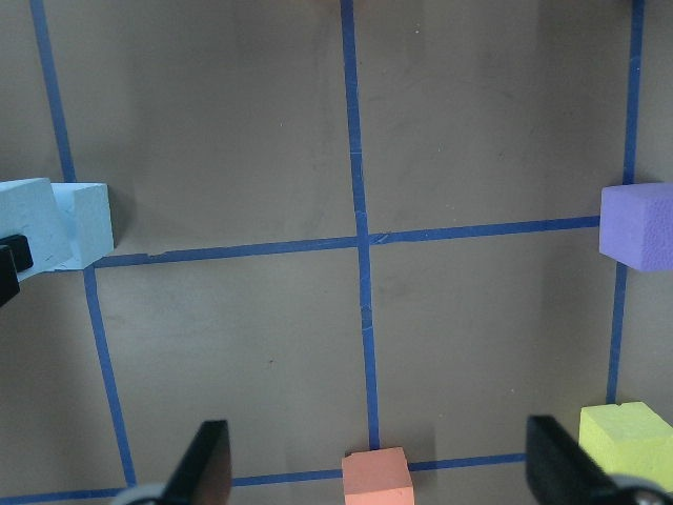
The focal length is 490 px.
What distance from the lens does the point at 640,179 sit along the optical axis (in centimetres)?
42.9

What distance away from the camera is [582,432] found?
1.586ft

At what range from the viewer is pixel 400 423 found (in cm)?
48.1

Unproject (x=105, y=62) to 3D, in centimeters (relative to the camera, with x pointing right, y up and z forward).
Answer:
(-18.7, 15.3, 39.2)

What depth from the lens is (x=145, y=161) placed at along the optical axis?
412mm

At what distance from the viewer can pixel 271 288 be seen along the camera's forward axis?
44.3 centimetres

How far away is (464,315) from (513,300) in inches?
1.87

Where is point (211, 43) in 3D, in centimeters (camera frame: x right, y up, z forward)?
(-10.1, 16.7, 39.0)

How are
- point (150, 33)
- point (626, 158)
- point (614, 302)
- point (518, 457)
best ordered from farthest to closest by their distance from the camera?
point (518, 457) > point (614, 302) > point (626, 158) > point (150, 33)

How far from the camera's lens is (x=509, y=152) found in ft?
1.376

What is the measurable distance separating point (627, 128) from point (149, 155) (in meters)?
0.406

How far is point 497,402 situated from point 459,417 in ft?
0.133

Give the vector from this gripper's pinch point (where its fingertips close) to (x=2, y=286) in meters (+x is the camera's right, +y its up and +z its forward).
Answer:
(-0.199, 0.039, 0.111)

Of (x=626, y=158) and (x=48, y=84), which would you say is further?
(x=626, y=158)

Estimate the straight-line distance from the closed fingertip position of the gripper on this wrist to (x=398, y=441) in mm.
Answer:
354

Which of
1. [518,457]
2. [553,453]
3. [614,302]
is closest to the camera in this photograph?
[553,453]

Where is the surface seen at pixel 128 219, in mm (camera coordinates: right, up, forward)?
(-182, 29, 424)

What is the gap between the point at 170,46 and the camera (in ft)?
1.280

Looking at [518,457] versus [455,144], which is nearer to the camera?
[455,144]

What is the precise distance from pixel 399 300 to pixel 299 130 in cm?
17.5

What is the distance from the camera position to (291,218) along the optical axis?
0.427 m

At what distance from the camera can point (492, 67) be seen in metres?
0.402

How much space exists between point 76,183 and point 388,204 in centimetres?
26.3

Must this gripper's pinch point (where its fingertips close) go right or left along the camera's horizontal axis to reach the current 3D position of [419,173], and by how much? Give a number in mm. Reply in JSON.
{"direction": "right", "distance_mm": 57}

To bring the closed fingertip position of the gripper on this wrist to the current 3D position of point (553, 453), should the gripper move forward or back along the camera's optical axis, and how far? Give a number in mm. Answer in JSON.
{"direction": "back", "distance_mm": 35}

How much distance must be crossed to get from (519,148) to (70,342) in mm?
438

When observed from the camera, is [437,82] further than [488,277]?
No
